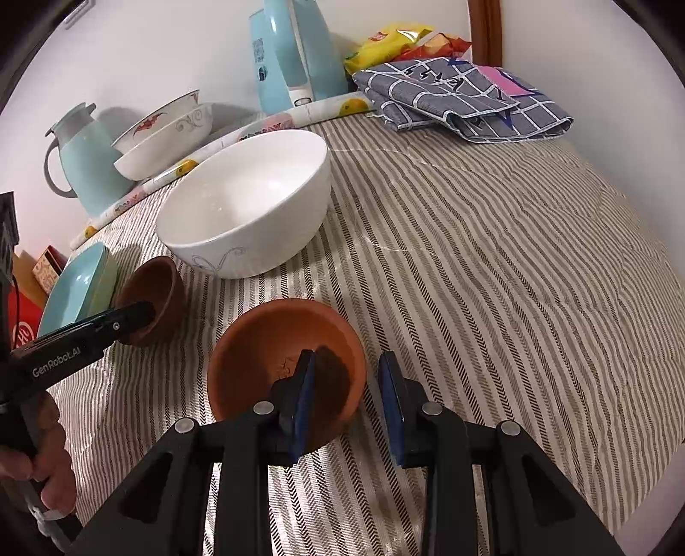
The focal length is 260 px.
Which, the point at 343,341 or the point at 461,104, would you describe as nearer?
the point at 343,341

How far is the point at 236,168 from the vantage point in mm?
182

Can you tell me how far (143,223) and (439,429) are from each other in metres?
0.377

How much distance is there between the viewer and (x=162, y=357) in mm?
149

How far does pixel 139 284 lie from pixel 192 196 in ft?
0.266

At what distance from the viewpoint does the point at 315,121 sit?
299 mm

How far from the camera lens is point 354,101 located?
285 mm

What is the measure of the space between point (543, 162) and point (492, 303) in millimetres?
211

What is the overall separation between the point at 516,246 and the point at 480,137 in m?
0.158

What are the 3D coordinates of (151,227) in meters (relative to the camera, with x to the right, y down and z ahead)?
(-0.238, -0.078, 0.248)

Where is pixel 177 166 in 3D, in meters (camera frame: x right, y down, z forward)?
(-0.243, -0.179, 0.288)

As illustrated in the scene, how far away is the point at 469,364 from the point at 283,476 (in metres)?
0.108

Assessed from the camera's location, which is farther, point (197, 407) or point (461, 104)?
point (461, 104)

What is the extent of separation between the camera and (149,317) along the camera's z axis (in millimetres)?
134

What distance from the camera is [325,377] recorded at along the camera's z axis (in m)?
0.113

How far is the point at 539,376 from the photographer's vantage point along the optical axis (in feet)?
0.351

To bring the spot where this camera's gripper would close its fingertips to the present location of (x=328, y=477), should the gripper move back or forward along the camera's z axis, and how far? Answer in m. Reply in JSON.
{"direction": "back", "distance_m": 0.029}

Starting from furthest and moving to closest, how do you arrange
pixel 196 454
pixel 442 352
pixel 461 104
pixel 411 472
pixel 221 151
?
pixel 461 104 > pixel 221 151 > pixel 442 352 > pixel 411 472 > pixel 196 454

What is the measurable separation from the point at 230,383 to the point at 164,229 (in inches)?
4.08

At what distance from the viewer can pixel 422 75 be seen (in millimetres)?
249

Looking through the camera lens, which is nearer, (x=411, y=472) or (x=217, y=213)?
(x=411, y=472)

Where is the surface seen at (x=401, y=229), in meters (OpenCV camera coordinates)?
(0.037, -0.043, 0.175)

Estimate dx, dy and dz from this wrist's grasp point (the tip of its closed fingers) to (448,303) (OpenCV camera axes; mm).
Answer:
(55, -30, 10)

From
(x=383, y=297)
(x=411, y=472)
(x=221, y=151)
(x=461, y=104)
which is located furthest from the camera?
(x=461, y=104)

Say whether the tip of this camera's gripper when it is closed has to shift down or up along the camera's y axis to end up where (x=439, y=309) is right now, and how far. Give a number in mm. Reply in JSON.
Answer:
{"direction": "up", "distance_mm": 27}

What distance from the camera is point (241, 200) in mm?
188

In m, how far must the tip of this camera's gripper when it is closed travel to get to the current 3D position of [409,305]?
0.046
